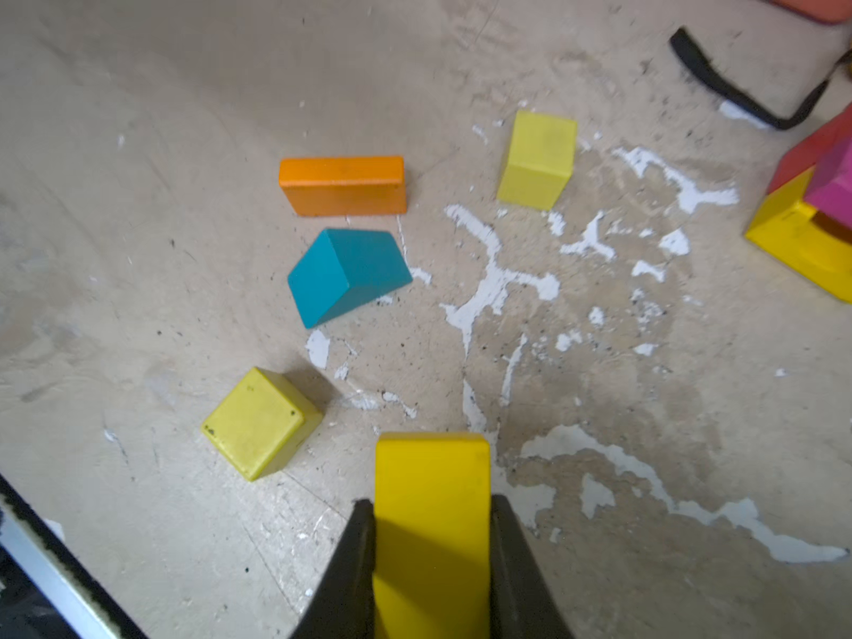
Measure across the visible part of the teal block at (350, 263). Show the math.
Actual span: about 5.6 cm
Edge pixels: (291, 291), (395, 243)
Span in the image = sqrt((395 - 291)^2 + (291 - 243)^2) = 115 px
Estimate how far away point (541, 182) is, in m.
0.173
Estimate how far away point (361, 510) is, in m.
0.088
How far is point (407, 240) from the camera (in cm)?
19.0
